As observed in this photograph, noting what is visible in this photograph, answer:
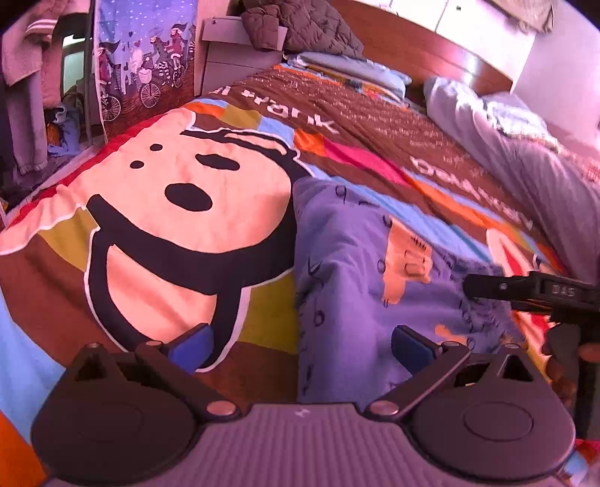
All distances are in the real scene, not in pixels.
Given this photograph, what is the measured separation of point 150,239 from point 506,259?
462 millimetres

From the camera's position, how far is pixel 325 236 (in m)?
0.168

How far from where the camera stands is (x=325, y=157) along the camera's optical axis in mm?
386

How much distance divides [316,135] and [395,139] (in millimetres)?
265

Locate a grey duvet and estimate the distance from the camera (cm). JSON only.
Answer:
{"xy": [532, 168], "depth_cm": 55.5}

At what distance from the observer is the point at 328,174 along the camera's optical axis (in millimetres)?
346

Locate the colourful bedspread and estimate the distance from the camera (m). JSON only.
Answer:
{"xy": [180, 209], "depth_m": 0.201}

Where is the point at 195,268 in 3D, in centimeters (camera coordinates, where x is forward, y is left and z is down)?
(16.8, 6.8, 0.6)

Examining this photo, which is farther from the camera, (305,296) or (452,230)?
(452,230)

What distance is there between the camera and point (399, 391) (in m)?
0.066

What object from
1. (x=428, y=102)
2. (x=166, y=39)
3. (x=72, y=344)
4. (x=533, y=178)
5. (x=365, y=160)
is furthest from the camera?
(x=428, y=102)

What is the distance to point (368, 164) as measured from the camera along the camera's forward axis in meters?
0.418

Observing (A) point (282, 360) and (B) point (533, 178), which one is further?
(B) point (533, 178)

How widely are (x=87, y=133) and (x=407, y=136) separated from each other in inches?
39.06

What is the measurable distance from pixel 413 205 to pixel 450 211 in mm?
91

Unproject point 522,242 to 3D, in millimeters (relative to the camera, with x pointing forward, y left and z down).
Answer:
(436, -446, -36)

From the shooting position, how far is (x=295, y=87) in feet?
2.283

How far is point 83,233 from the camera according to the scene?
0.481 feet

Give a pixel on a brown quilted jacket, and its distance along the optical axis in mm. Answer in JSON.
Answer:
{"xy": [303, 26], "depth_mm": 966}

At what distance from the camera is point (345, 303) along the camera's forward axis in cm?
13.1
